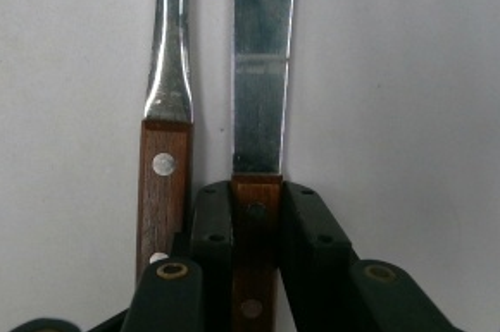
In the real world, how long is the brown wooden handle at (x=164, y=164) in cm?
3.3
